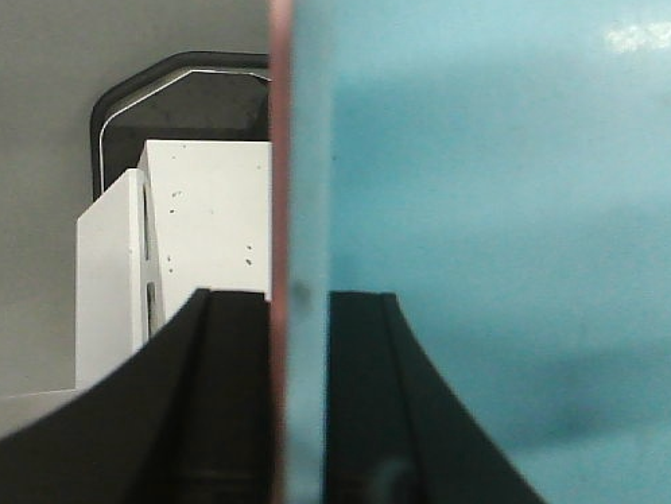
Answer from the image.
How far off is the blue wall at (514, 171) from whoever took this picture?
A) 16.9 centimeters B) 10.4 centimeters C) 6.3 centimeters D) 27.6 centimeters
A)
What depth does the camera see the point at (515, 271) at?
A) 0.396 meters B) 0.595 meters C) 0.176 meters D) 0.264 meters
C)
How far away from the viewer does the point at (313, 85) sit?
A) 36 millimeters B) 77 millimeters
B)
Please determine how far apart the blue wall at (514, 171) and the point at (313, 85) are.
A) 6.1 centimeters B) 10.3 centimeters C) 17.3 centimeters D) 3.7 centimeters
B)
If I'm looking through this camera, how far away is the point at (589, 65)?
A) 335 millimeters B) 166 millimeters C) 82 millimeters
B)
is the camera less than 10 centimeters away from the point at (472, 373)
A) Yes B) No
B)
